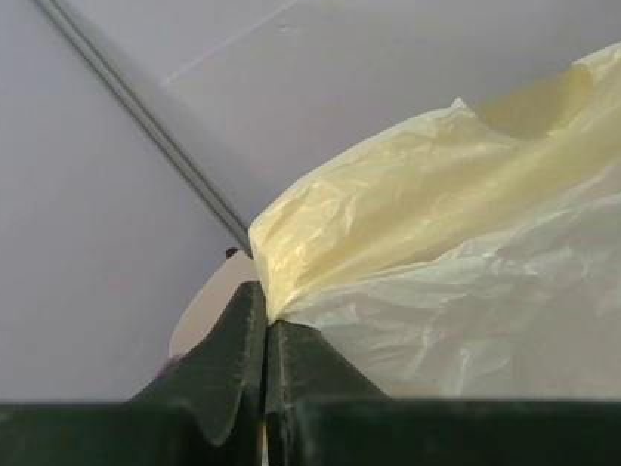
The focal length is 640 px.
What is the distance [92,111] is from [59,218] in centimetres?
20.4

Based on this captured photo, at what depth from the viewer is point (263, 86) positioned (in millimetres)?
981

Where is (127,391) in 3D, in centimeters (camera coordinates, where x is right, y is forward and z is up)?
(-29.5, 102.3, -25.6)

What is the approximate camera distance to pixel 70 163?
3.399 feet

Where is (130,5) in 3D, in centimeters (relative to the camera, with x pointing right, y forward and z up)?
(-28.3, 98.6, 35.9)

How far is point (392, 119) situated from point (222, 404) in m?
0.86

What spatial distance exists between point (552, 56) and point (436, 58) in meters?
0.14

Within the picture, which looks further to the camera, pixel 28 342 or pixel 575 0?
pixel 28 342

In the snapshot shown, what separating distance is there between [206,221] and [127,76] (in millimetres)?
298

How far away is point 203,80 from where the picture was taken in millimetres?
1026

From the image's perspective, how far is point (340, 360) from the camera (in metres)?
0.10

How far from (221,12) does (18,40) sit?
36.3 cm

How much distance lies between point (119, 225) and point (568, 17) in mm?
743

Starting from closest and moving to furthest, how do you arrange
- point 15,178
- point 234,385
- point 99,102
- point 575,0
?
1. point 234,385
2. point 575,0
3. point 15,178
4. point 99,102

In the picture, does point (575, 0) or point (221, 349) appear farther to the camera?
point (575, 0)

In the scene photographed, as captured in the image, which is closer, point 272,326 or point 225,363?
point 225,363

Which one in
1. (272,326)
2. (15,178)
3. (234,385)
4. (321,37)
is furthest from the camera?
(15,178)

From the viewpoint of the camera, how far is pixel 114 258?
1.05m

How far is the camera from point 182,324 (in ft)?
3.30

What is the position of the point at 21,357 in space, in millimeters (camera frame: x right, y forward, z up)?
(-424, 918, -182)

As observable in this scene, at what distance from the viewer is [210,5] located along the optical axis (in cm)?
91.9

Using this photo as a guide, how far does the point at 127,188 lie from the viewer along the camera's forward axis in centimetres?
110.0

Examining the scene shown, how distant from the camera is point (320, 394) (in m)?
0.08
